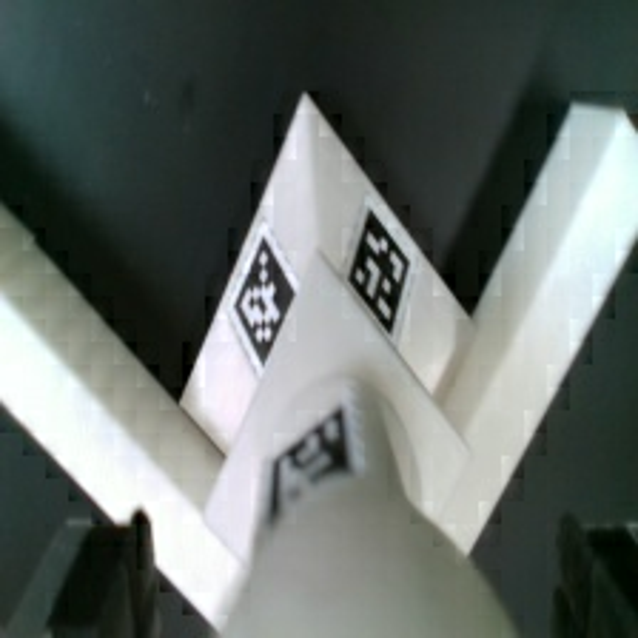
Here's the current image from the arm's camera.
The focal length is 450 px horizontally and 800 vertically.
In camera coordinates, the surface at 568,101 has a depth of 0.175 m.
The estimated depth of the surface at 422,243 from the camera is 0.182 m.
From the viewpoint of this photo, the surface at 103,183 is 0.175 m away.
The picture puts the surface at 357,27 at a depth of 0.168 m.
The depth of the surface at 428,92 is 0.173 m.
Taking depth into account, the surface at 568,101 and the surface at 528,454 are 0.085 m apart.
